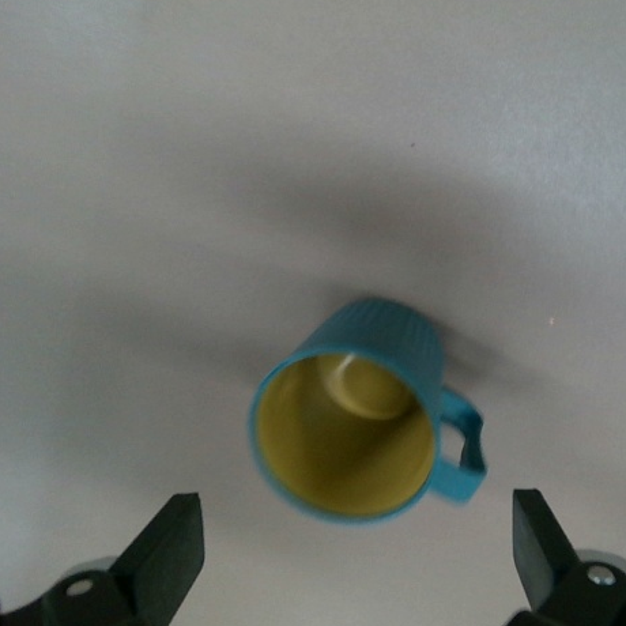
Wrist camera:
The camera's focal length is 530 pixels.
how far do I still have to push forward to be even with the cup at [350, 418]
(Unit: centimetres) 13.3 cm
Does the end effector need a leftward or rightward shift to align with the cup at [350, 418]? left
